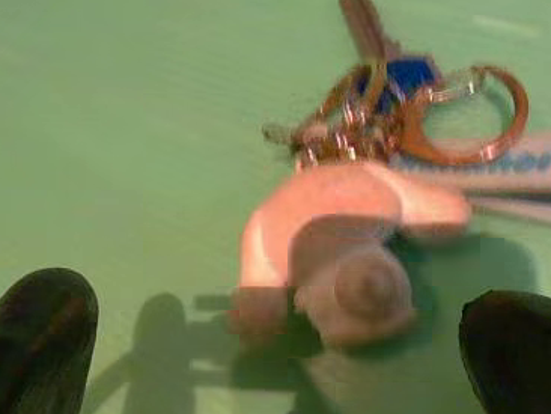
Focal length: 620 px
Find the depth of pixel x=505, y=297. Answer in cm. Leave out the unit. 9.6
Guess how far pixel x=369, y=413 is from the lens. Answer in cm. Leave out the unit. 12.8
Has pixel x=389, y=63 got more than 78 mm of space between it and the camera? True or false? true
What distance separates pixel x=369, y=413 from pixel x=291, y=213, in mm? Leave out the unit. 46
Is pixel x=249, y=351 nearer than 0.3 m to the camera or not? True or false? true
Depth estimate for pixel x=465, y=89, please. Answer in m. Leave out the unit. 0.157
